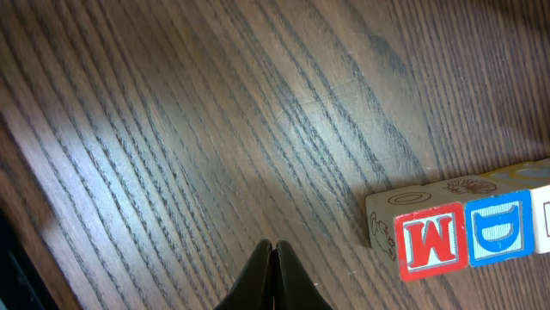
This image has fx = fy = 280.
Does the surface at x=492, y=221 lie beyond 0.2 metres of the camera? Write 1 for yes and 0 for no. 0
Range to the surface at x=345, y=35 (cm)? 13.2
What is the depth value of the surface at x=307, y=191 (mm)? 141
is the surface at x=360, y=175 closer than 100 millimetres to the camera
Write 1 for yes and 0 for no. 0
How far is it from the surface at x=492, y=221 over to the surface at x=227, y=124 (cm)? 12.3
